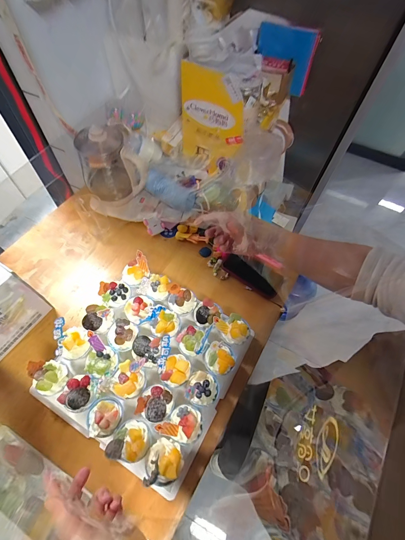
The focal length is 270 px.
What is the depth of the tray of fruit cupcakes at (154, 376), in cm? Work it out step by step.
Endpoints: (57, 318), (213, 419)
True size ≈ 40.9 cm
Apparent size = √((213 − 57)² + (419 − 318)²) = 186 px
Depth = focal length × true size / apparent size = 270 × 40.9 / 186 = 59.4 cm
